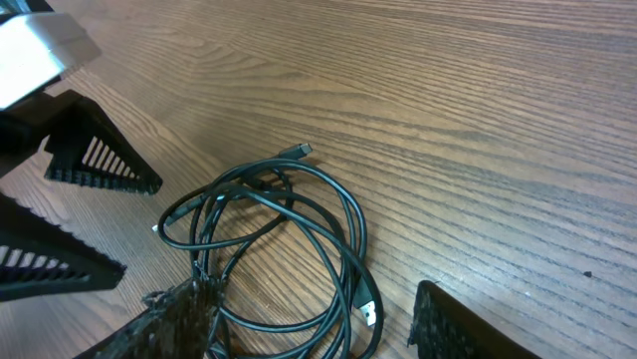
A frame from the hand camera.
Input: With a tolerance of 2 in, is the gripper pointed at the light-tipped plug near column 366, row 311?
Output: no
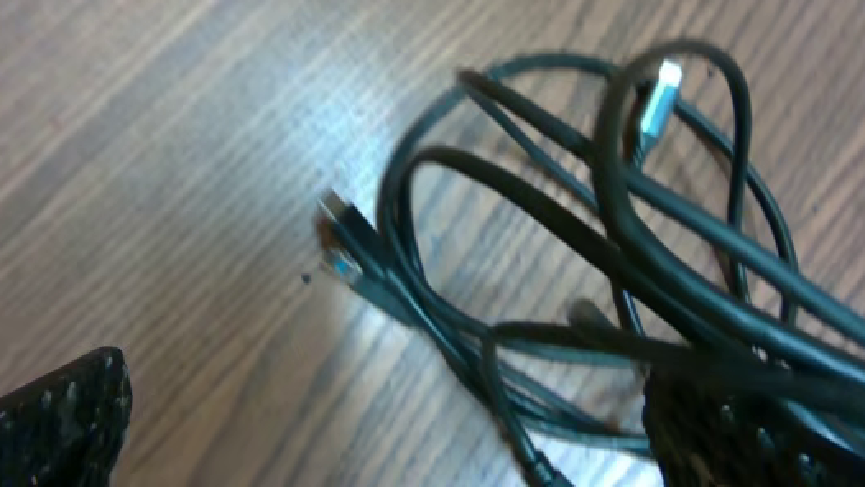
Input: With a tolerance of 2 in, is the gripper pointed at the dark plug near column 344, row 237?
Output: yes
